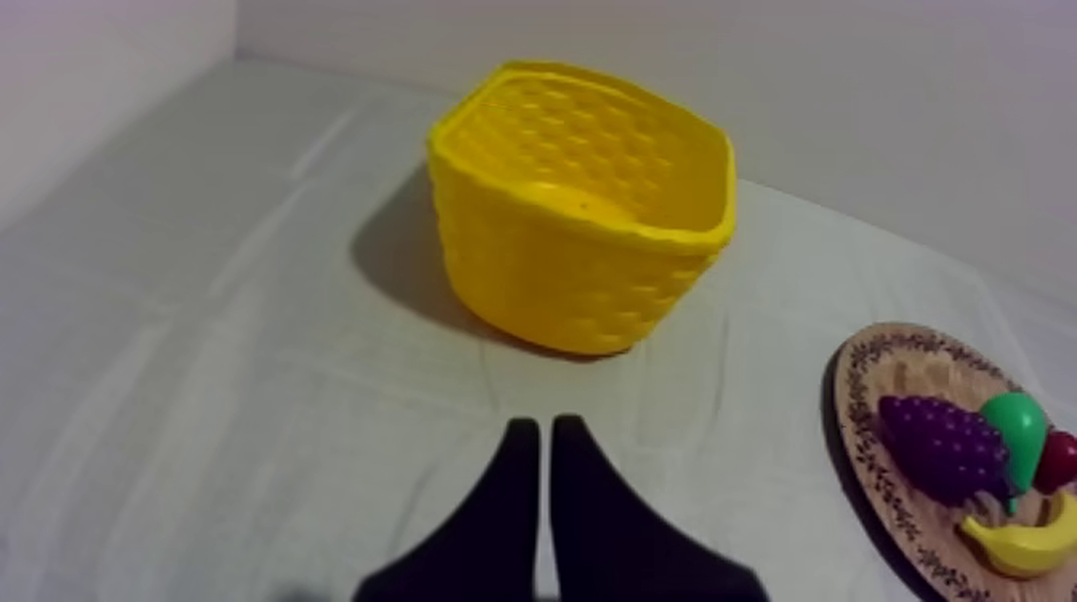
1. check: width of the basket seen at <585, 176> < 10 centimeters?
Nope
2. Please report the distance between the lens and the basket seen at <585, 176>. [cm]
Looks like 54.1 centimeters.
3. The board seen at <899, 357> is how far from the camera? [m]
I'd estimate 0.483 meters.
